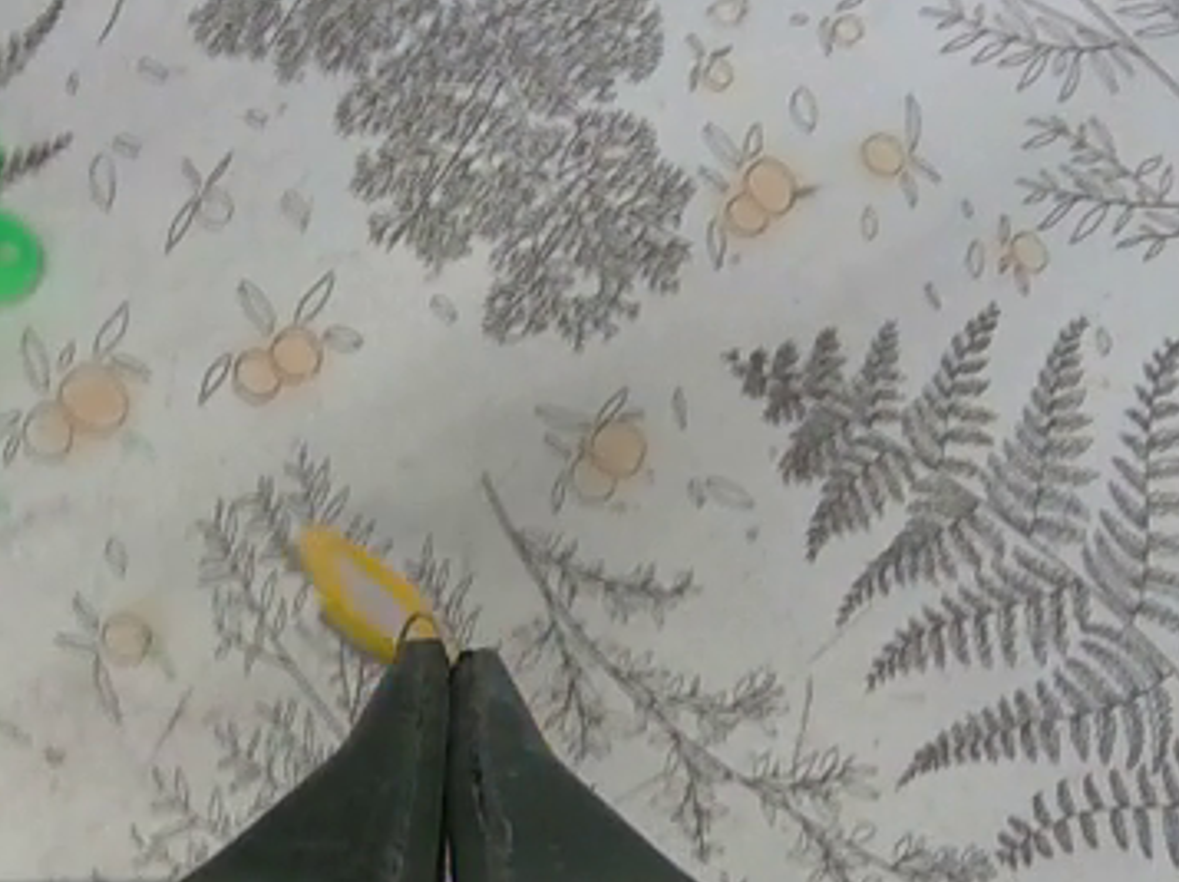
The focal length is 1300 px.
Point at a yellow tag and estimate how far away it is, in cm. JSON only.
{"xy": [374, 606], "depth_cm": 22.7}
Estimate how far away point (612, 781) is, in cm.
22.6
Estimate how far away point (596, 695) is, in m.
0.23
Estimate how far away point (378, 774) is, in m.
0.10
